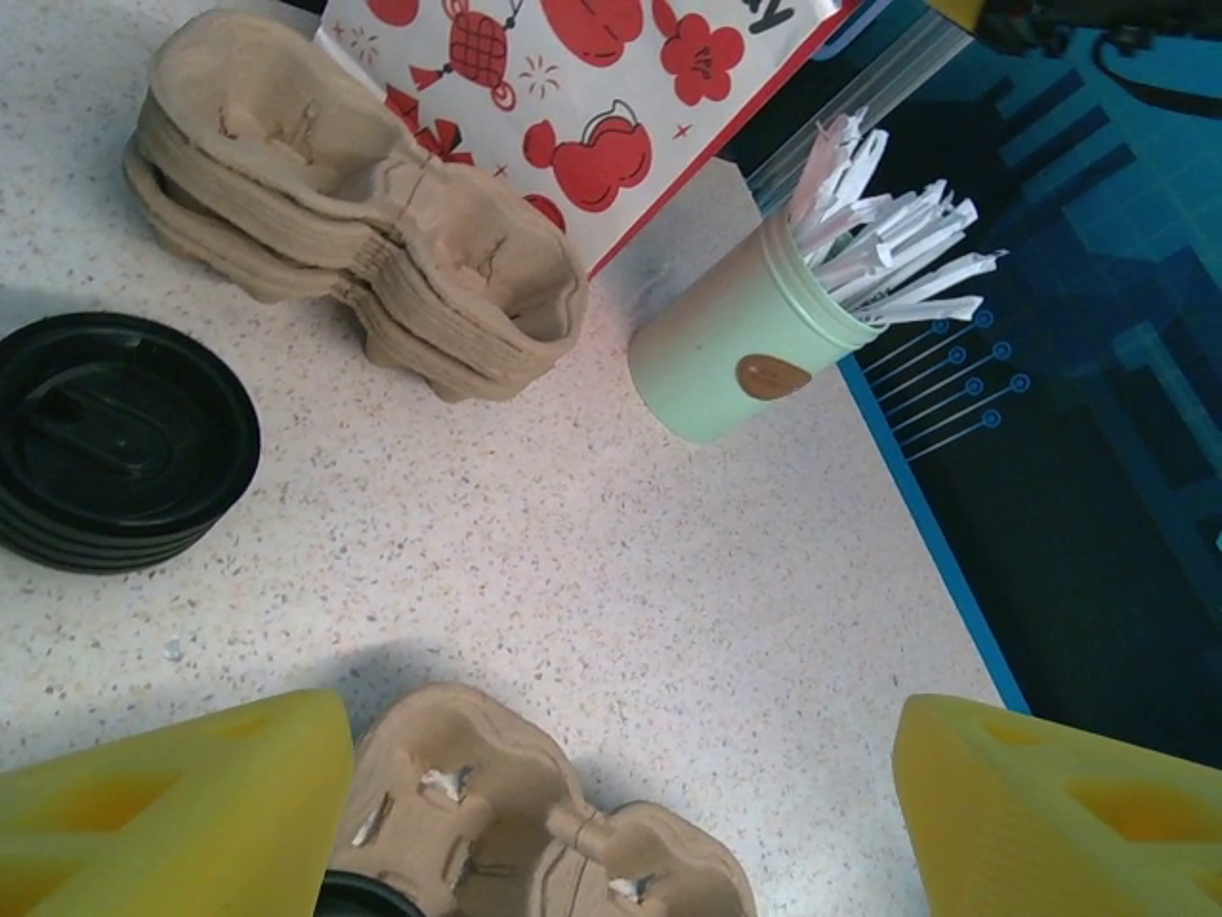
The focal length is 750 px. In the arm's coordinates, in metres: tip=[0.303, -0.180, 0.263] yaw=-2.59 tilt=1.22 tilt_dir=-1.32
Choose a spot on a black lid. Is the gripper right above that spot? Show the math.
Black lid: at (128, 428)
Spot straight below the gripper: (167, 894)
Error right in the image ≈ -0.071 m
Error up in the image ≈ 0.144 m
Image right, in the arm's axes = (cos(yaw), sin(yaw)) = (cos(-2.59), sin(-2.59)) = (-0.852, -0.524)
Image up, in the arm's axes = (-sin(yaw), cos(yaw)) = (0.524, -0.852)
Move = error right * image right + error up * image up = -0.071 * (-0.852, -0.524) + 0.144 * (0.524, -0.852) = (0.136, -0.085) m
Target = tip + move = (0.303, -0.180) + (0.136, -0.085) = (0.439, -0.265) m
Distance to move = sqrt(0.136^2 + (-0.085)^2) = 0.160 m
Lined up (within 0.02 m)? 0.160 >= 0.02, so no
